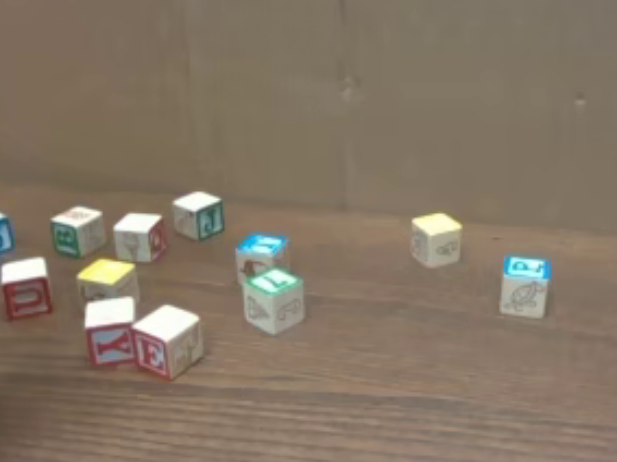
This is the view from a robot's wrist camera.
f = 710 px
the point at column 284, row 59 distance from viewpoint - 60.9 cm
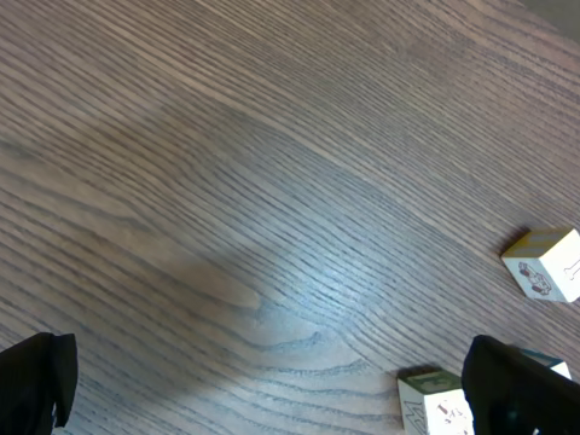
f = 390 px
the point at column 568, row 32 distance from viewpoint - 28.2 cm
